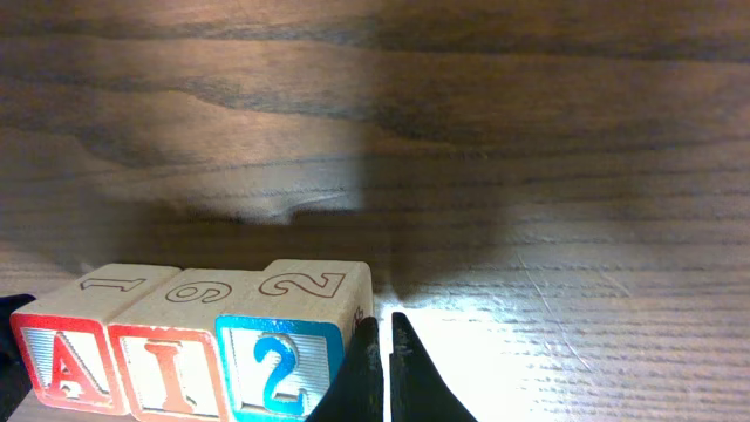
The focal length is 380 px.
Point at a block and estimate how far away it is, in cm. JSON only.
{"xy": [285, 328], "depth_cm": 8.2}
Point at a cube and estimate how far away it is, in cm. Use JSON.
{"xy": [162, 338], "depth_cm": 8.8}
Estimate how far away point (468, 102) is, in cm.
8.9
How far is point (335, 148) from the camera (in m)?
0.098
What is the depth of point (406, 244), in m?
0.102
